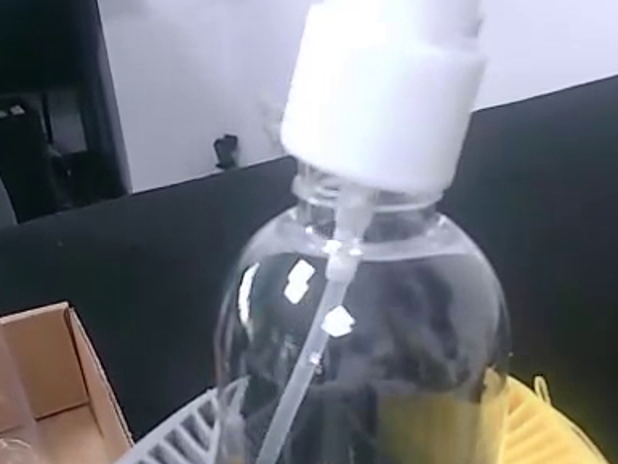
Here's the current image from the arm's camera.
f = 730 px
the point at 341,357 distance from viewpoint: 0.089 meters
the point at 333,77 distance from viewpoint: 0.084 meters
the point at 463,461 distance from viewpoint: 0.095 meters
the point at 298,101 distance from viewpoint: 0.090 meters
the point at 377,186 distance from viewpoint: 0.086 meters
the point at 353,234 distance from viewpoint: 0.089 meters
